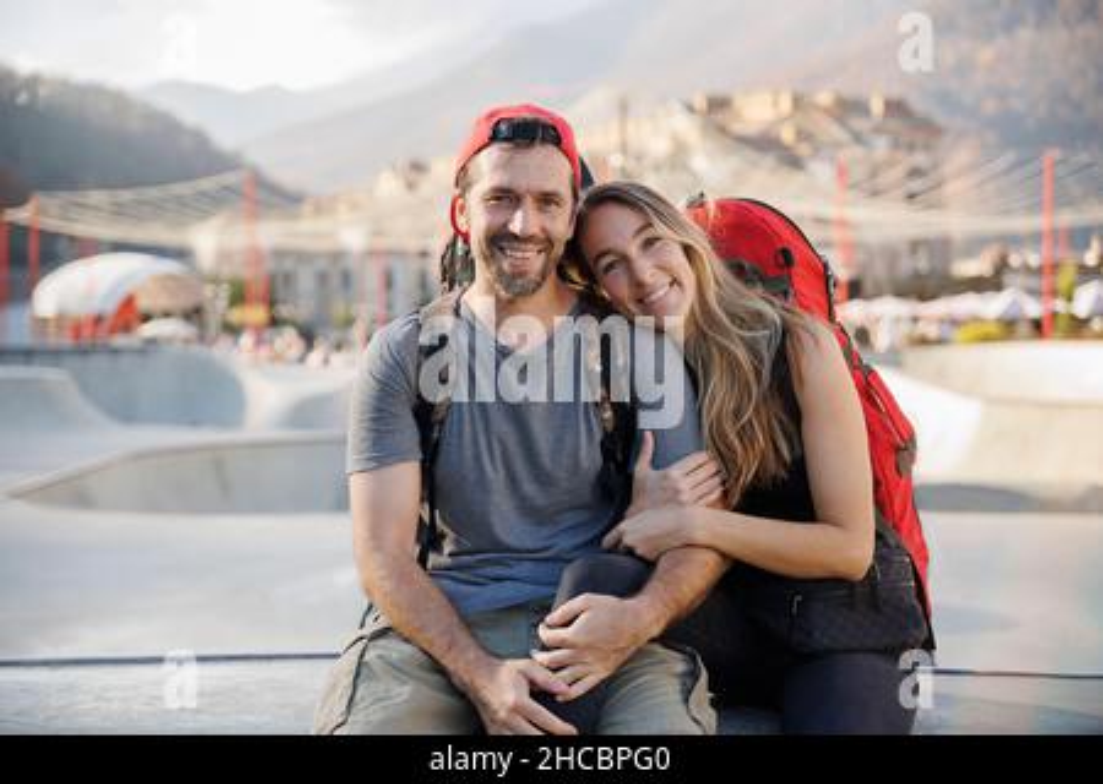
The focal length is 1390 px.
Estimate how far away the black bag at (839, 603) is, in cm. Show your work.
Opposite edges: (743, 589), (920, 589)
Actual size ≈ 31.2 cm
Apparent size = 920 - 743 = 177 px
Distance from the camera = focal length × actual size / apparent size = 1390 × 31.2 / 177 = 245.0 cm
